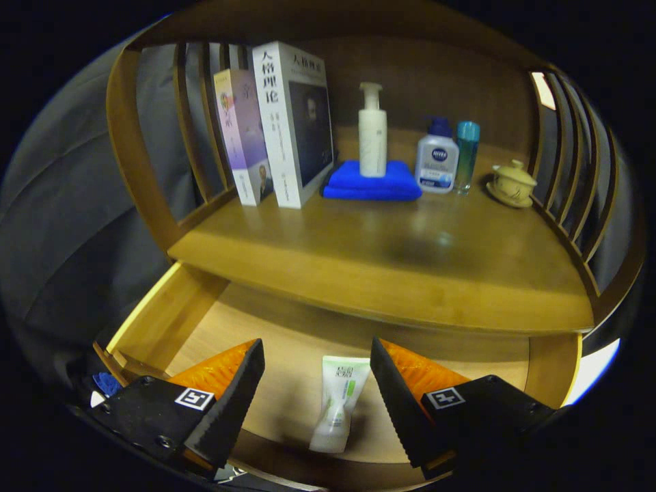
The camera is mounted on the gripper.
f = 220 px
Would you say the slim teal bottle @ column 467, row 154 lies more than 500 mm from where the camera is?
No
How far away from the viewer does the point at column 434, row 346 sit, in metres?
0.211 m
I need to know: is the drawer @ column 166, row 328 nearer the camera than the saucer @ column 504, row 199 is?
Yes
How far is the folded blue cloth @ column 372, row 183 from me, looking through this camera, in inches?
11.9 in
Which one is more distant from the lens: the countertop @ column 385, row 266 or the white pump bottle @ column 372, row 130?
The white pump bottle
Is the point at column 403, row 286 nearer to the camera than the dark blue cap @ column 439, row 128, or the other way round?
The point at column 403, row 286
